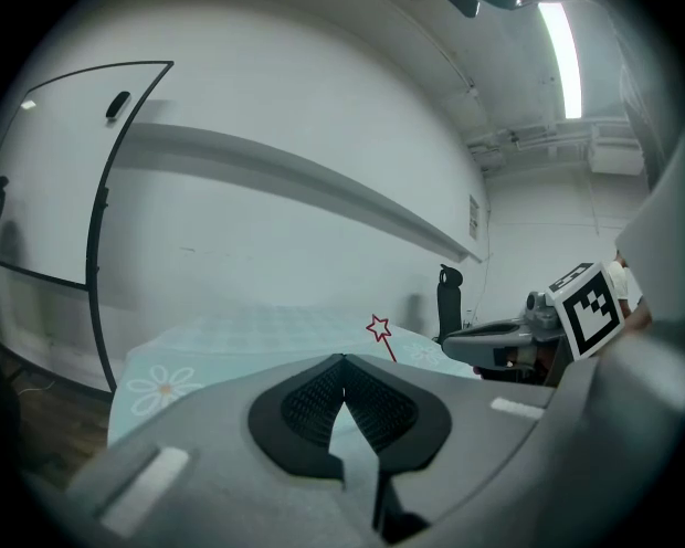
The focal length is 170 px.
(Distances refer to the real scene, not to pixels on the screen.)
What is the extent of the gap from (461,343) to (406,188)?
3.817ft

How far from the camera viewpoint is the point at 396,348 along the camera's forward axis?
572mm

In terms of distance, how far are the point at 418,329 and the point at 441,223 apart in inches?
41.67

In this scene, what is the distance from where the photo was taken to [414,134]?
3.559ft

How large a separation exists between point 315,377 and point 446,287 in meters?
1.29

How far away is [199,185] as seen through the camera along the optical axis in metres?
0.57

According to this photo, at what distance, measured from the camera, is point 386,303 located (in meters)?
1.26

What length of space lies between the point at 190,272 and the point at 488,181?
12.921 ft

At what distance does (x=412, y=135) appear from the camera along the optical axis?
106.9cm

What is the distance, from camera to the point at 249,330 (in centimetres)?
51.1

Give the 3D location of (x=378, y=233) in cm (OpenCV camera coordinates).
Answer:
(25.3, -28.6, 114.6)

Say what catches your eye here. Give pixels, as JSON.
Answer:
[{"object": "star", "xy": [376, 326]}]

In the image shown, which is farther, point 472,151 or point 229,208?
point 472,151

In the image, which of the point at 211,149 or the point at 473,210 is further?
the point at 473,210

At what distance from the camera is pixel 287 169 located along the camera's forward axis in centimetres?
77.1

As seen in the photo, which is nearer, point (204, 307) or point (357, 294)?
point (204, 307)

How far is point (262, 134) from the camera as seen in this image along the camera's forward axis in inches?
21.90

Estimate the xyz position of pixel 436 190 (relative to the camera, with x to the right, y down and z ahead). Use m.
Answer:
(0.836, -0.743, 1.274)
